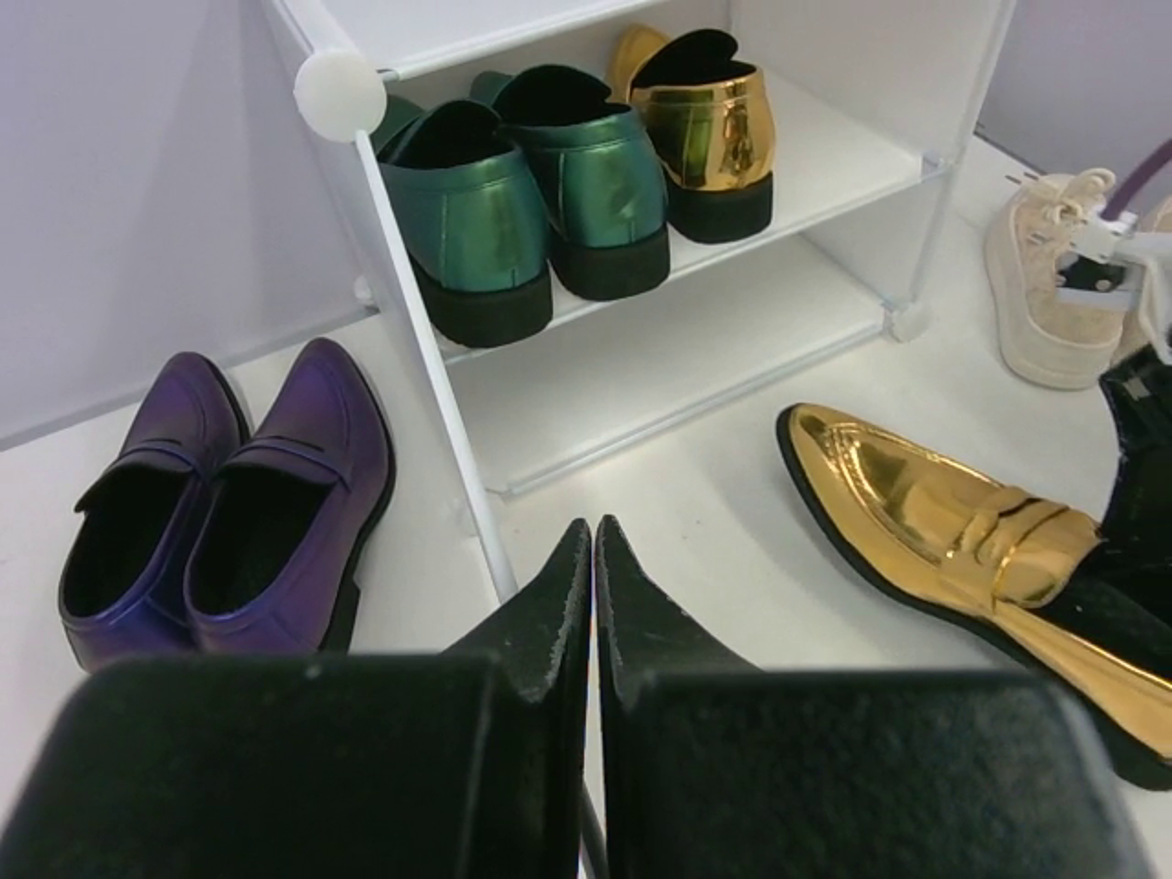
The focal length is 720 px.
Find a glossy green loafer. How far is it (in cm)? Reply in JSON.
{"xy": [588, 147], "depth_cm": 41.2}
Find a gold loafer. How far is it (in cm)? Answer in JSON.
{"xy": [991, 557], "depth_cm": 39.8}
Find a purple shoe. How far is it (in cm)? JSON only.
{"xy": [303, 493], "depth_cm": 48.4}
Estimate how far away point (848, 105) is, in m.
0.598
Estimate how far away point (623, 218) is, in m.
0.437
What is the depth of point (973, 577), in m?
0.407
